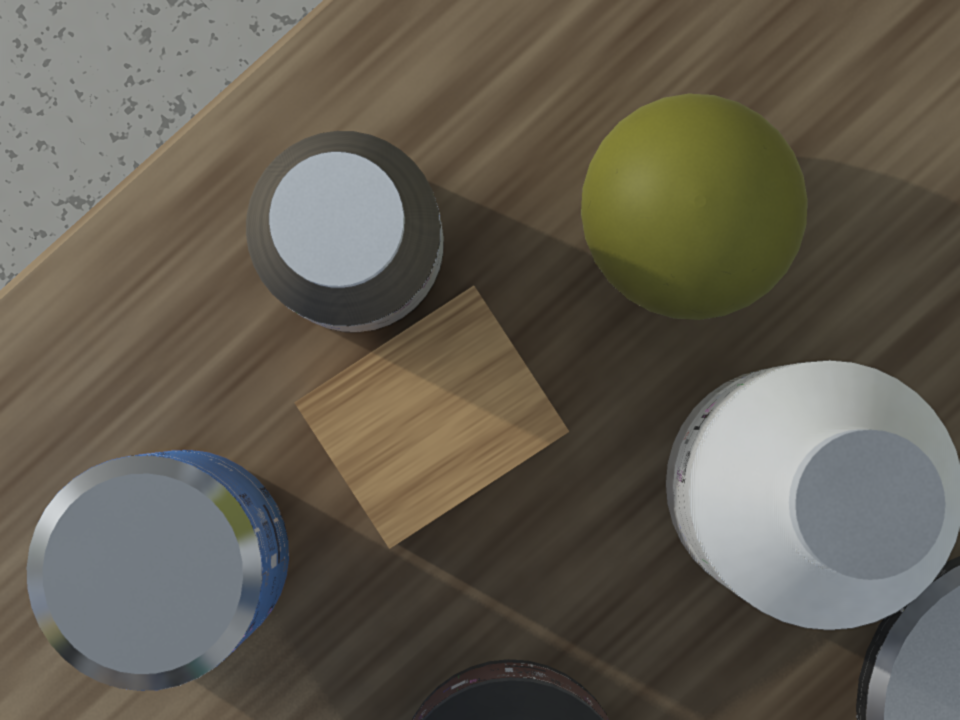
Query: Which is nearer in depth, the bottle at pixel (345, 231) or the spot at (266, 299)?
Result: the bottle at pixel (345, 231)
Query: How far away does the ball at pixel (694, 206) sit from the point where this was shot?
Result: 96.7 centimeters
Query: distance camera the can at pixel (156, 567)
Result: 88.9 centimeters
